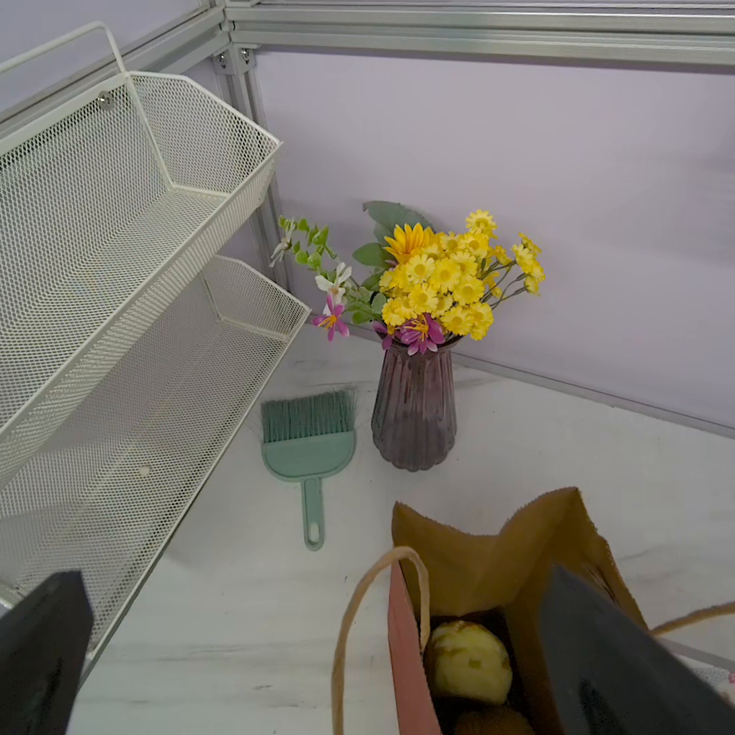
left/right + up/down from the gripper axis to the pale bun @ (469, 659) 4.2 inches right, 10.9 inches down
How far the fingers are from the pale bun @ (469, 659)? Approximately 13.1 inches
